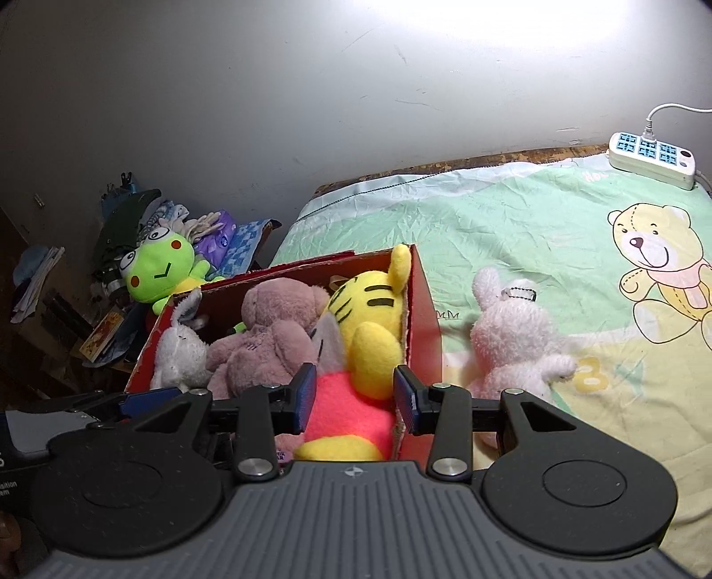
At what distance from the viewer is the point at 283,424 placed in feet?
0.305

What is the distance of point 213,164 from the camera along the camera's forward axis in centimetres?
74.6

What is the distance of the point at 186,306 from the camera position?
1.064ft

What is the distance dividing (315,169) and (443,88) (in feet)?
1.088

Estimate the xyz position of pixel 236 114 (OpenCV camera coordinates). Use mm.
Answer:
(-263, -386, 629)

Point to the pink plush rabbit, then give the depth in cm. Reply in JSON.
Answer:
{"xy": [512, 339], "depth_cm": 23.9}

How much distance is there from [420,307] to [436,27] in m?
0.491

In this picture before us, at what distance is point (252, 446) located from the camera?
2.51 inches

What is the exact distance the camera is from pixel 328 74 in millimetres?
528

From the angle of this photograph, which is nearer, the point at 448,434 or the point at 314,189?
the point at 448,434

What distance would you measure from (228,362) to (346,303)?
103 mm

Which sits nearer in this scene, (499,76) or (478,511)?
(478,511)

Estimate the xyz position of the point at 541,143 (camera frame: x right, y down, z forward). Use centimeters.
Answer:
(35.7, -28.0, 52.0)

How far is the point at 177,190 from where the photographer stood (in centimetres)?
83.8

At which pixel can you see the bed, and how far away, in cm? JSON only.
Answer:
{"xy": [512, 222], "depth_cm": 41.7}

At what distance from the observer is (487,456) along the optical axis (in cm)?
23.8

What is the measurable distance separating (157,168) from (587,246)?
1013 mm

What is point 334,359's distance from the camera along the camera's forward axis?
0.217 meters

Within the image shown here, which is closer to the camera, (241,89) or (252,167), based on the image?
(241,89)

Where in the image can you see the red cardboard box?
(421, 320)
